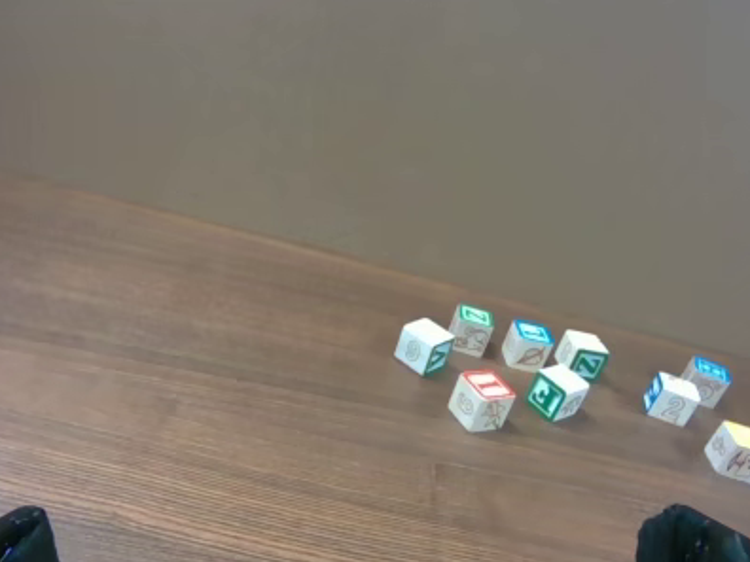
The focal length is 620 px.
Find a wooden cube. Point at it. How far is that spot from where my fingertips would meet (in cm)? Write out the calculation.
Where the fingertips would meet: at (355, 539), depth ≈ 9.5 cm
Wooden cube: at (482, 396), depth ≈ 41.2 cm
Forward = object depth - fingertip depth = 41.2 - 9.5 = 31.7 cm
Right of the fingertips ≈ 8.1 cm
Down from the fingertips ≈ 1.6 cm
Total distance = √(forward² + right² + down²) = √(31.7² + 8.1² + 1.6²) = 32.8 cm
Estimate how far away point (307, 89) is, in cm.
55.3
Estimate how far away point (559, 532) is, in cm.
36.0
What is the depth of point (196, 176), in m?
0.596
